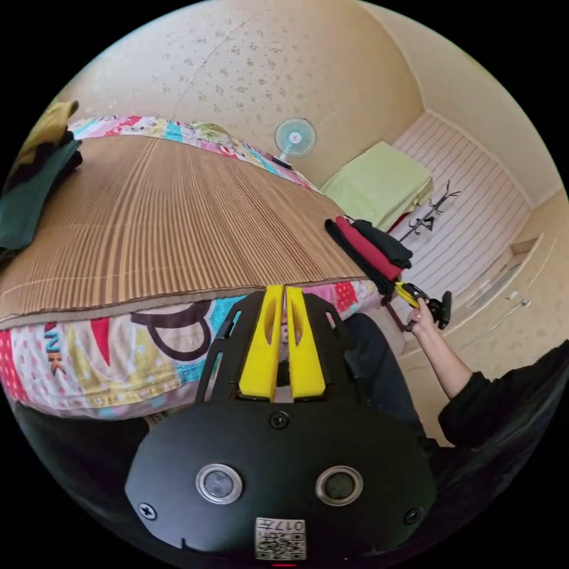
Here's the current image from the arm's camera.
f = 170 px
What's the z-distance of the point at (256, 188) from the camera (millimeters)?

593 mm

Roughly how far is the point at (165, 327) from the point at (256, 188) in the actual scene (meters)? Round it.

0.62 m

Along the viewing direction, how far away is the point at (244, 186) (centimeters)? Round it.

55 cm

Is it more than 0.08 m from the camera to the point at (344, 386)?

no

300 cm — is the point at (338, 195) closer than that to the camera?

yes

